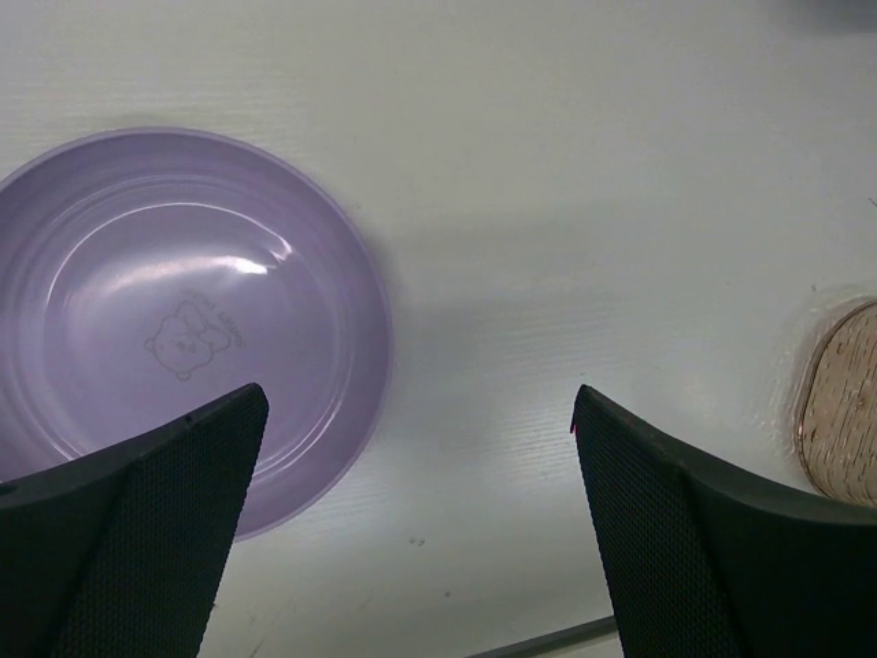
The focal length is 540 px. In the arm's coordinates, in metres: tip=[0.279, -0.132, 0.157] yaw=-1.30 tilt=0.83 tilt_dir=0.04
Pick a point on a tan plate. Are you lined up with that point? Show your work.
Tan plate: pixel (836, 437)
Going straight down, the gripper lands at: (364, 344)
Error right in the image ≈ 0.328 m
Error up in the image ≈ -0.073 m
Image right, in the arm's axes = (cos(yaw), sin(yaw)) = (cos(-1.30), sin(-1.30)) = (0.267, -0.964)
Image up, in the arm's axes = (-sin(yaw), cos(yaw)) = (0.964, 0.267)
Move = error right × image right + error up × image up = 0.328 × (0.267, -0.964) + (-0.073) × (0.964, 0.267) = (0.017, -0.336) m
Goal = tip + move = (0.279, -0.132) + (0.017, -0.336) = (0.296, -0.468) m
Length of the move = √(0.017² + (-0.336)²) = 0.336 m
Lined up (within 0.02 m)? 0.336 ≥ 0.02, so no
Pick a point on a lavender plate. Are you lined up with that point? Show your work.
Lavender plate: pixel (178, 270)
Going straight down, the gripper lands at: (364, 344)
Error right in the image ≈ -0.091 m
Error up in the image ≈ 0.038 m
Image right, in the arm's axes = (cos(yaw), sin(yaw)) = (cos(-1.30), sin(-1.30)) = (0.267, -0.964)
Image up, in the arm's axes = (-sin(yaw), cos(yaw)) = (0.964, 0.267)
Move = error right × image right + error up × image up = -0.091 × (0.267, -0.964) + 0.038 × (0.964, 0.267) = (0.012, 0.098) m
Goal = tip + move = (0.279, -0.132) + (0.012, 0.098) = (0.291, -0.034) m
Length of the move = √(0.012² + 0.098²) = 0.099 m
Lined up (within 0.02 m)? 0.099 ≥ 0.02, so no
